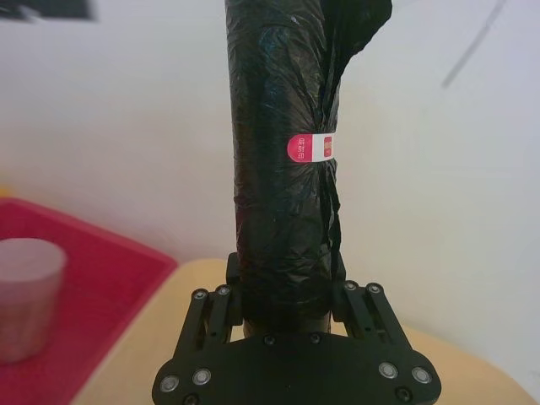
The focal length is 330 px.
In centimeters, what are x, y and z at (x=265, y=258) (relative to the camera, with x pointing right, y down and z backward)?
(-0.3, 2.3, -13.8)

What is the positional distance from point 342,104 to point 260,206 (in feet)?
0.71

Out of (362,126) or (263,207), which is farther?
(362,126)

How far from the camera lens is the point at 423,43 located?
28.3 centimetres

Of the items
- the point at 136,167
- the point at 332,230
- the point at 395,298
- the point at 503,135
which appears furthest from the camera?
the point at 395,298

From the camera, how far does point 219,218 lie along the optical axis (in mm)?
362

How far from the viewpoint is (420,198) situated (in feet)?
1.10

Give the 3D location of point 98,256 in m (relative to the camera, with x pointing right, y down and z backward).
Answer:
(-0.161, 0.051, -0.307)

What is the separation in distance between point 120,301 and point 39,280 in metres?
0.10

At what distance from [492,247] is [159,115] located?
36.3 centimetres

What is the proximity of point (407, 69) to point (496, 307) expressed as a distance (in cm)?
27.3

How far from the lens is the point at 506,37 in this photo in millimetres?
269

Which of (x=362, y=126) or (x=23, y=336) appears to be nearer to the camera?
(x=23, y=336)

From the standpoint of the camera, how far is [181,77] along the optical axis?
1.026ft

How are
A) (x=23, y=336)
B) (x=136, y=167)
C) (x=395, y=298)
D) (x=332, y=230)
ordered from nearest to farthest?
(x=332, y=230) → (x=23, y=336) → (x=136, y=167) → (x=395, y=298)

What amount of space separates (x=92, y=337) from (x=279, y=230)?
0.799ft

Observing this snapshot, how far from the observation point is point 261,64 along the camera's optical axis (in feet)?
0.37

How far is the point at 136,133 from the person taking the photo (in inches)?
13.23

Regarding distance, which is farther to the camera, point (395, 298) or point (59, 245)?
point (395, 298)

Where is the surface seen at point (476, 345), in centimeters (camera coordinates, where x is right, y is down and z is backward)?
(24.0, 16.7, -38.4)

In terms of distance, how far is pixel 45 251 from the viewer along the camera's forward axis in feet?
0.80

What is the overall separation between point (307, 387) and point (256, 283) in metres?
0.05

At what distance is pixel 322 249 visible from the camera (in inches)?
5.51
